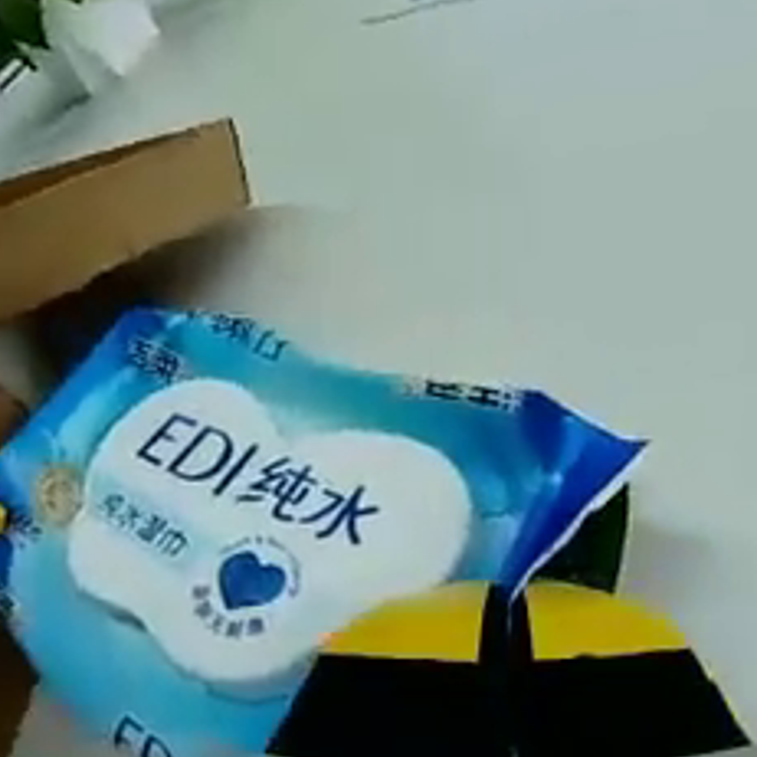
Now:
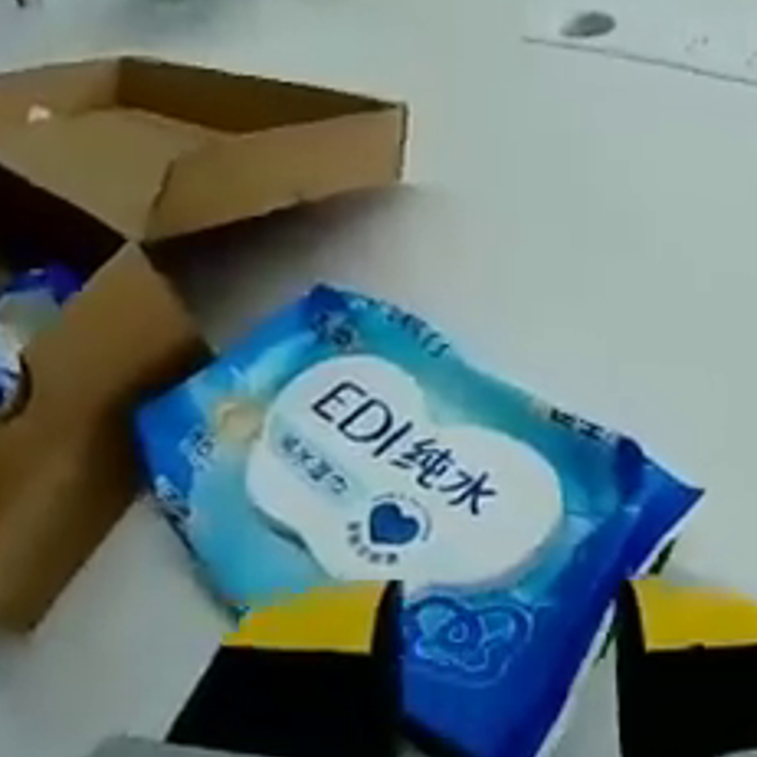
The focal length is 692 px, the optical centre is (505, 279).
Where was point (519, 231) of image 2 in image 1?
[385, 208]
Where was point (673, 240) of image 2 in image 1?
[557, 156]
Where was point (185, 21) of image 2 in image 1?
[65, 135]
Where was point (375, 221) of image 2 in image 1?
[242, 258]
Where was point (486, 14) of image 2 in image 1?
[333, 14]
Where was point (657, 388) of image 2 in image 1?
[571, 330]
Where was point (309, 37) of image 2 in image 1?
[172, 102]
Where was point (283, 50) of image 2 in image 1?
[150, 124]
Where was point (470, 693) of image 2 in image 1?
out of view
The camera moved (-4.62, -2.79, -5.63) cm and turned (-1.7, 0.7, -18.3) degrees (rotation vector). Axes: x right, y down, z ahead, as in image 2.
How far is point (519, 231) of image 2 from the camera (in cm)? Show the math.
Match in image 1: (385, 208)
Lens distortion: small
Corrected for the turn = (385, 208) rotated by (1.7, -0.7, 18.3) degrees = (408, 152)
Parallax in x = 408 - 519 = -111 px
Pixels from centre = 408 - 505 = -97 px
Depth = (focal length × move right - pixels from centre × move ahead) / parallax = (692 × (-4.62) - (-97) × (-5.63)) / (-111) = (-3197.04 - 546.11) / (-111) = -3743.15 / (-111) = 33.7 cm
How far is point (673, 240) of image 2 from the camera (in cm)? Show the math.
Match in image 1: (557, 156)
Lens distortion: small
Corrected for the turn = (557, 156) rotated by (1.7, -0.7, 18.3) degrees = (588, 157)
Parallax in x = 588 - 673 = -85 px
Pixels from centre = 588 - 505 = 83 px
Depth = (focal length × move right - pixels from centre × move ahead) / parallax = (692 × (-4.62) - 83 × (-5.63)) / (-85) = (-3197.04 - (-467.29)) / (-85) = -2729.75 / (-85) = 32.1 cm
